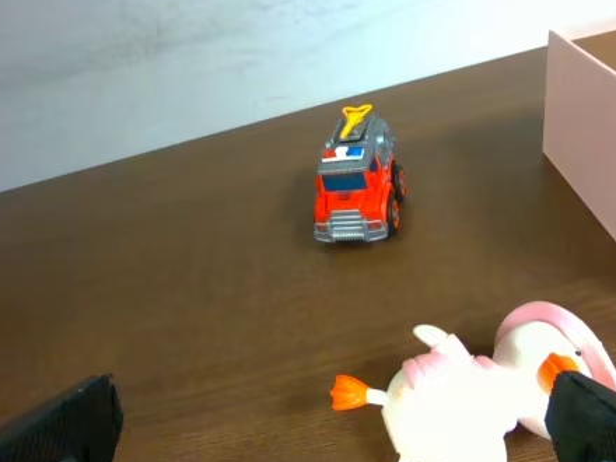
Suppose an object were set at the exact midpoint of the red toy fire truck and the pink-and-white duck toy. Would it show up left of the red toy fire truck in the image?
no
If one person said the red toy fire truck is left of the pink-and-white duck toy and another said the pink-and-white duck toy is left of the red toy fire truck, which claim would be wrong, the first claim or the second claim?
the second claim
